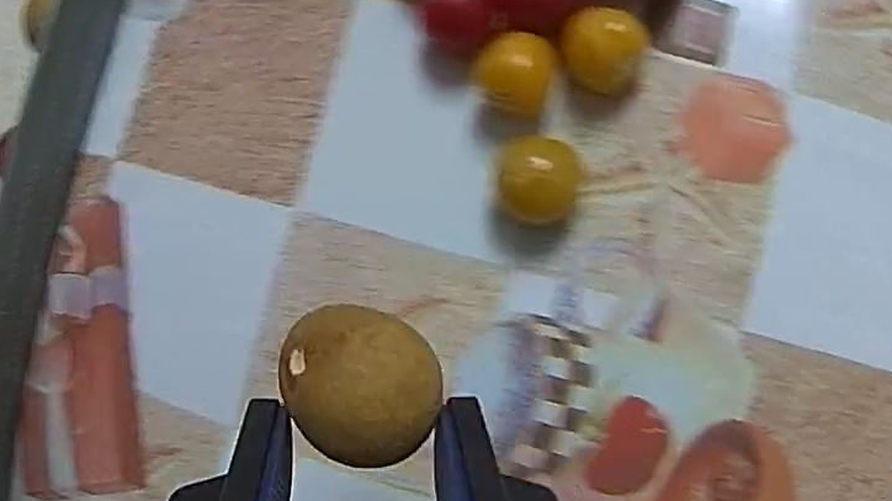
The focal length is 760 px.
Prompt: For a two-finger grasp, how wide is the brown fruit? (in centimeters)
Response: About 2.5cm across.

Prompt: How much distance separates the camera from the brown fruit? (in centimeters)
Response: Approximately 10.8cm.

